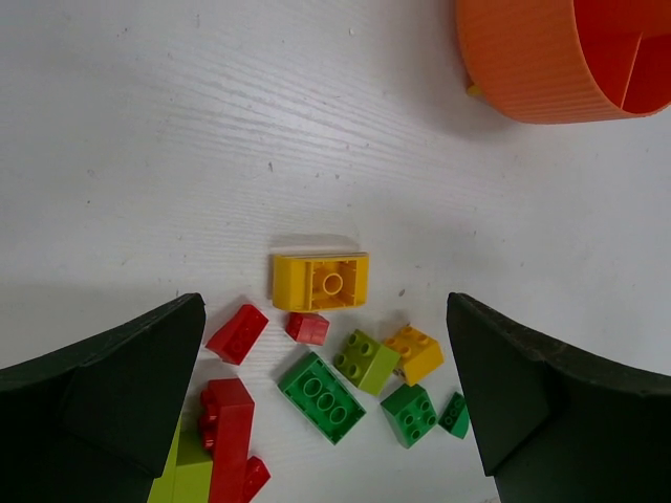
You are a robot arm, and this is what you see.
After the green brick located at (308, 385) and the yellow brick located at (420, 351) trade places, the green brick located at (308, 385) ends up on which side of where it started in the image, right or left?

Right.

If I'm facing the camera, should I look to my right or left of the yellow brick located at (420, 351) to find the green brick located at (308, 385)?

Right.

